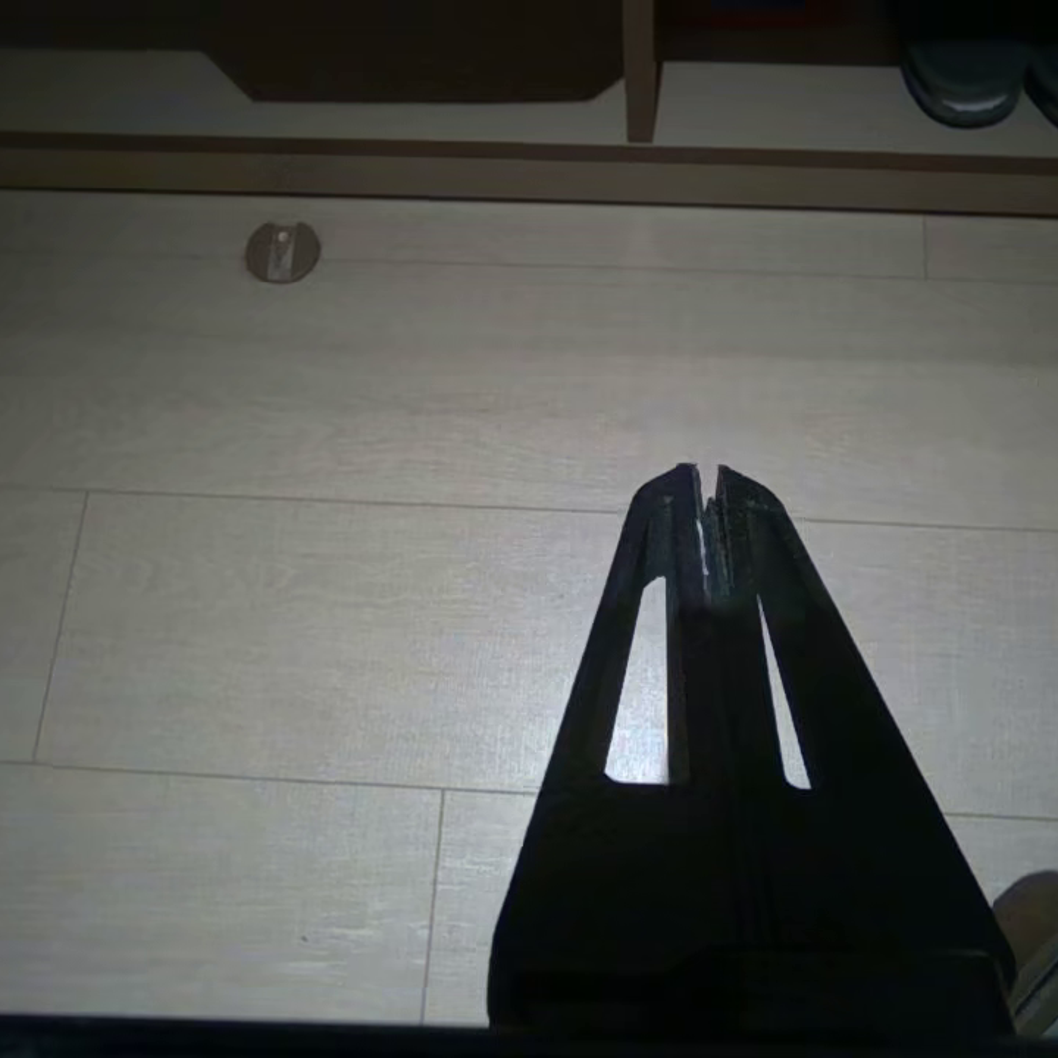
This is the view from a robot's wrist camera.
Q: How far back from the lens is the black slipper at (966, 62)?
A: 25.7 in.
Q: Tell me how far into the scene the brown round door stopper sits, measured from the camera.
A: 29.4 in.
